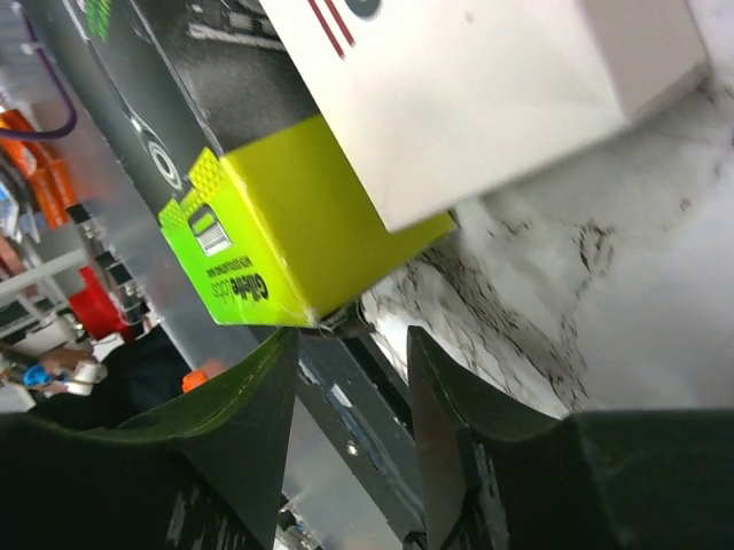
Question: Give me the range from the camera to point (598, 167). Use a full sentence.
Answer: The camera is separated from point (598, 167) by 0.095 m.

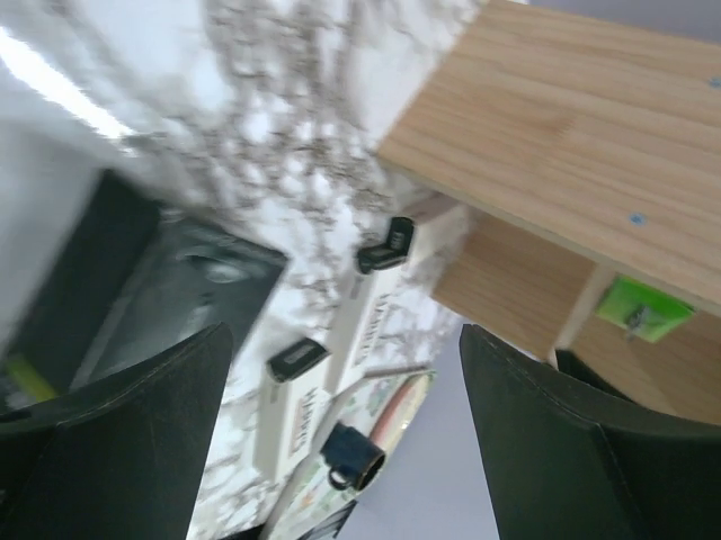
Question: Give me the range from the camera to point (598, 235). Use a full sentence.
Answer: The camera is separated from point (598, 235) by 0.307 m.

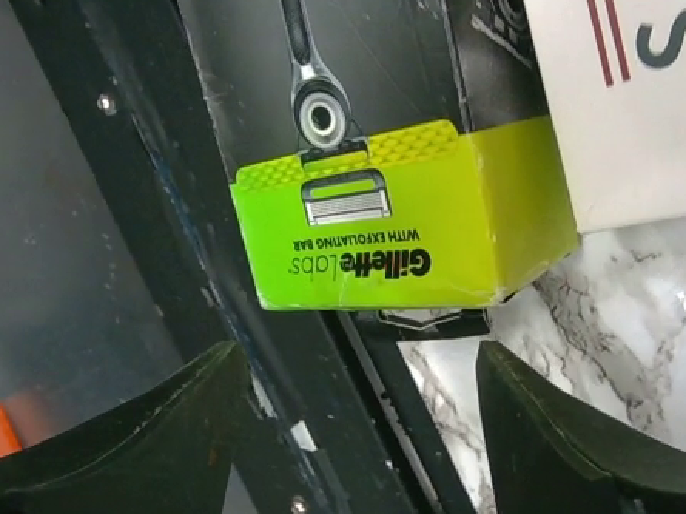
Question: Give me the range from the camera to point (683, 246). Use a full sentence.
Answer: The camera is separated from point (683, 246) by 0.169 m.

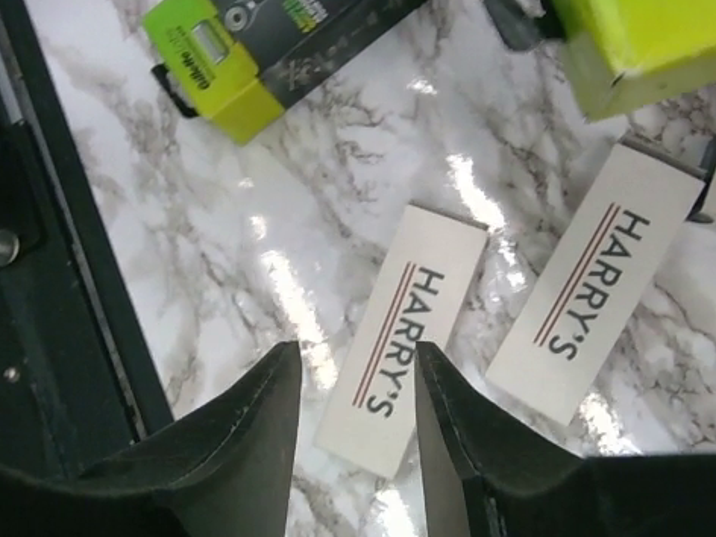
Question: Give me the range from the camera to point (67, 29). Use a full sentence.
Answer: The camera is separated from point (67, 29) by 0.508 m.

